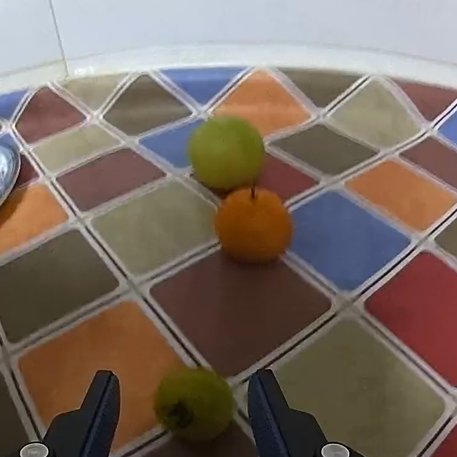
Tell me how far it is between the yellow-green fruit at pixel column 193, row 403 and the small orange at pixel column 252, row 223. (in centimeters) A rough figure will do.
The segment joining the yellow-green fruit at pixel column 193, row 403 and the small orange at pixel column 252, row 223 has a length of 9 cm.

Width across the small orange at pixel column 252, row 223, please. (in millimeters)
To fit around the small orange at pixel column 252, row 223, the fingers should spread 40 mm.

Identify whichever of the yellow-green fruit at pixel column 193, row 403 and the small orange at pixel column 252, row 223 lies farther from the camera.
As for the yellow-green fruit at pixel column 193, row 403 and the small orange at pixel column 252, row 223, the farther away is the small orange.

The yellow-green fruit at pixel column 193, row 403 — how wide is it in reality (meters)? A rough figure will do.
The yellow-green fruit at pixel column 193, row 403 is roughly 0.03 m across.

